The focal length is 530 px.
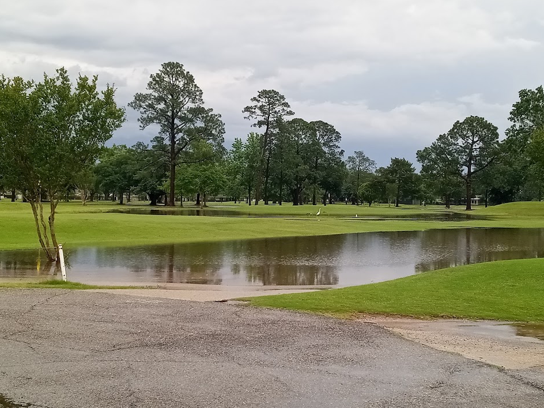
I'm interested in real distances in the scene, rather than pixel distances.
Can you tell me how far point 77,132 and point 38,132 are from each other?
1439 millimetres

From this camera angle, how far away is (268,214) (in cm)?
6708

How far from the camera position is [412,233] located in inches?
1691

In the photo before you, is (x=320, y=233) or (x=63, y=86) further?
(x=320, y=233)

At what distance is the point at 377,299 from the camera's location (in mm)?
14042

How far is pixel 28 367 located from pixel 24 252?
2132cm

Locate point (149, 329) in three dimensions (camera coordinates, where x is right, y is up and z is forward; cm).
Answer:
(-222, -227, 965)

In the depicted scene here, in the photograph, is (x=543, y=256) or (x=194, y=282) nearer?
(x=194, y=282)

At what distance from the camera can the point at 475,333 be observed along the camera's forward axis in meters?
10.6

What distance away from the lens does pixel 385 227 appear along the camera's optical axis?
48.8m

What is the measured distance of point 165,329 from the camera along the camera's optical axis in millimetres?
9695

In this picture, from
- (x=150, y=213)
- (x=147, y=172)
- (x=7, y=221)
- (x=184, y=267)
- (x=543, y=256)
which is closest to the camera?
(x=184, y=267)

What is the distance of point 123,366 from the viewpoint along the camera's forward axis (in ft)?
24.3

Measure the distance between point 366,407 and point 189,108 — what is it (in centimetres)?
7252

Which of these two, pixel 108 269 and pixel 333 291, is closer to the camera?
pixel 333 291

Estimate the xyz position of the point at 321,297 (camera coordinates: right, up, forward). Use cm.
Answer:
(131, -248, 1427)

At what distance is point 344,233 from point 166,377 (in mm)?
36239

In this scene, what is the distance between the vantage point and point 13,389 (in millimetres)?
6457

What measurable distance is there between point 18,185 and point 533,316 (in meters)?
19.1

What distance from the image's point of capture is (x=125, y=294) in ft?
46.0

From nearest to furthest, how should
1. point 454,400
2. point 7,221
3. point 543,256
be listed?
point 454,400, point 543,256, point 7,221

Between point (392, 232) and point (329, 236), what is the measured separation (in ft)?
23.0

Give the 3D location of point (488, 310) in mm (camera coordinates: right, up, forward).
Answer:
(5181, -2539, 12837)
